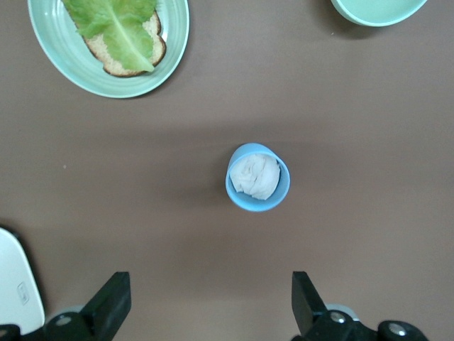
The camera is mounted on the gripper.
Question: The plate @ column 64, row 45 closer than 800 millimetres to the fingertips? True or false?
Answer: True

Question: How far must the end effector travel sideways and vertically to aim directly at the green bowl @ column 362, row 12 in millimeters?
Answer: Adjust 181 millimetres right and 252 millimetres up.

Question: what depth is the green bowl @ column 362, row 12 at
In millimeters, please.
Answer: The camera is 351 millimetres from the green bowl @ column 362, row 12.

